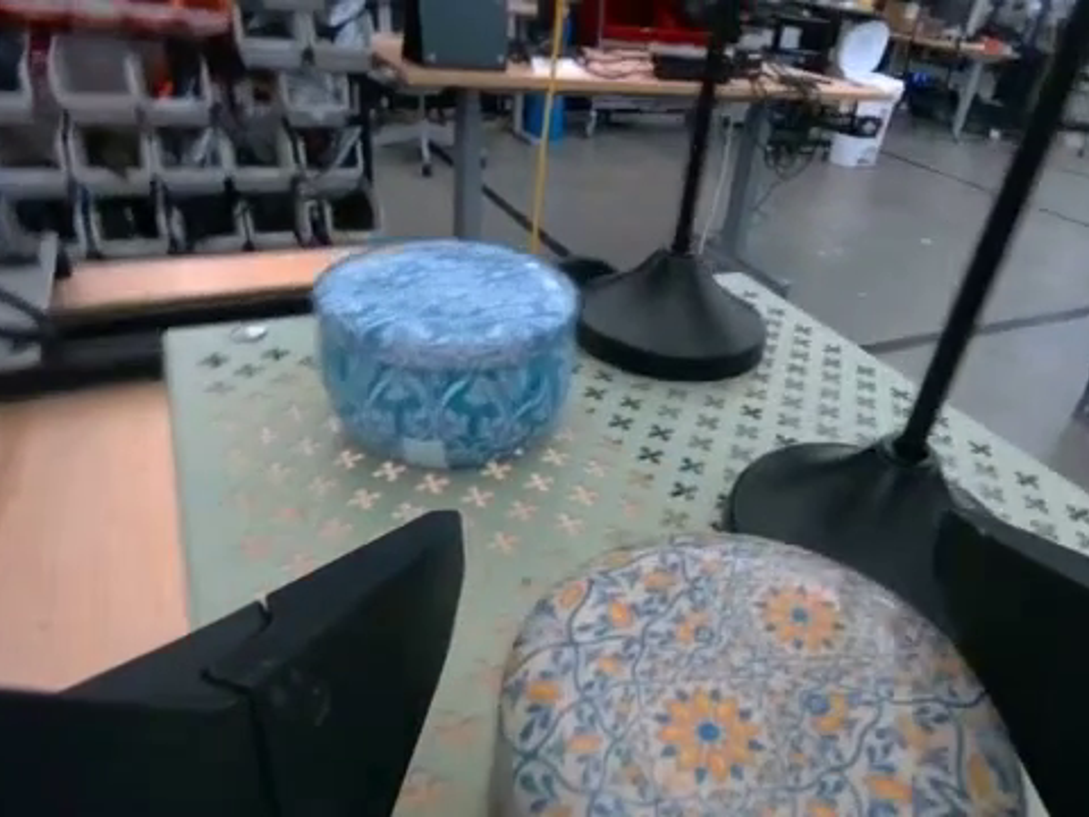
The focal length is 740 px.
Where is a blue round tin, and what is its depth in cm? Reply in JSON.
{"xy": [441, 341], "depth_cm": 15.6}
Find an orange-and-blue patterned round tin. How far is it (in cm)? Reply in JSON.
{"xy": [747, 668], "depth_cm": 8.5}
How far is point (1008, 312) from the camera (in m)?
3.064
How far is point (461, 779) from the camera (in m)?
0.112
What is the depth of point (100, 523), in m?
0.330
